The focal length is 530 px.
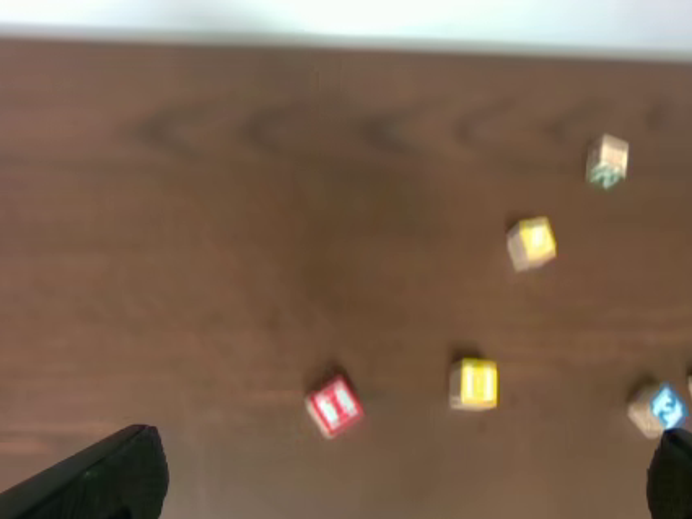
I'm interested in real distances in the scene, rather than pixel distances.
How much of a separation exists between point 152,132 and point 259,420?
0.262 metres

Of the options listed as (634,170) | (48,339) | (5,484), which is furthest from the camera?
(634,170)

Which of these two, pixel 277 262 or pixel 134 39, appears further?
pixel 134 39

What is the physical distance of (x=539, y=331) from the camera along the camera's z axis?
0.463m

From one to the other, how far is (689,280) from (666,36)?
1.041 ft

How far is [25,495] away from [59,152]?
1.472ft

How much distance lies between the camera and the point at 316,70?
1.723 feet

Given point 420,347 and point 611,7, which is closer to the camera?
point 420,347

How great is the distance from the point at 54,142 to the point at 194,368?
223 millimetres

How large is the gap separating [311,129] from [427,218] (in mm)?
136

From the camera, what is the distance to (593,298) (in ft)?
1.579

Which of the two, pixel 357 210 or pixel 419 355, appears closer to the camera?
pixel 419 355

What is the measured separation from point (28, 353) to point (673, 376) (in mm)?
539

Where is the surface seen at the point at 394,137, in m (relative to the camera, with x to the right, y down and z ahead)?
(0.048, -0.118, 0.511)

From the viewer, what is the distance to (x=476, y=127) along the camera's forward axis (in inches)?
20.87

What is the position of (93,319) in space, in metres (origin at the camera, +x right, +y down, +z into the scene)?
(-0.187, 0.045, 0.416)

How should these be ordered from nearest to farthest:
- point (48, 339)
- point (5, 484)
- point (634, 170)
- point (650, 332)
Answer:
1. point (5, 484)
2. point (48, 339)
3. point (650, 332)
4. point (634, 170)

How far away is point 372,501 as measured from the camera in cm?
39.6

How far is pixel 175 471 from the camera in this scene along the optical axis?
0.387 metres

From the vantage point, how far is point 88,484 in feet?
0.254

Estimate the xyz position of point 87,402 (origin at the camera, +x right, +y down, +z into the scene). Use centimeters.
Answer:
(-18.3, 10.2, 39.5)

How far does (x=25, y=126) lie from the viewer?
0.463 m

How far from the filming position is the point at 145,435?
0.094 m
